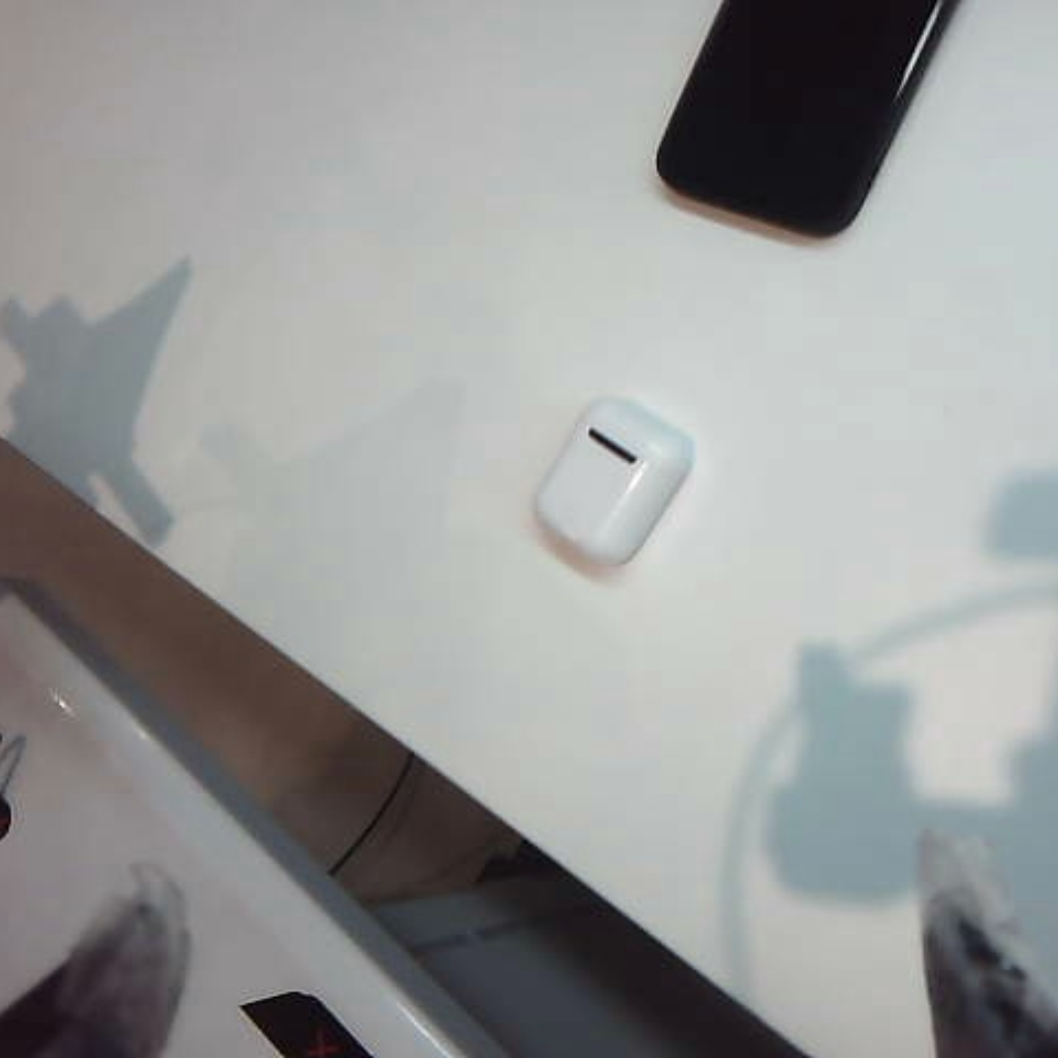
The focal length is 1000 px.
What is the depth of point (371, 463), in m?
0.421
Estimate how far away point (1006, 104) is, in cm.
33.5
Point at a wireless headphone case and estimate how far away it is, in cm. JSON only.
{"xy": [611, 474], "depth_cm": 34.8}
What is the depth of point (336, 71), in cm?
46.6
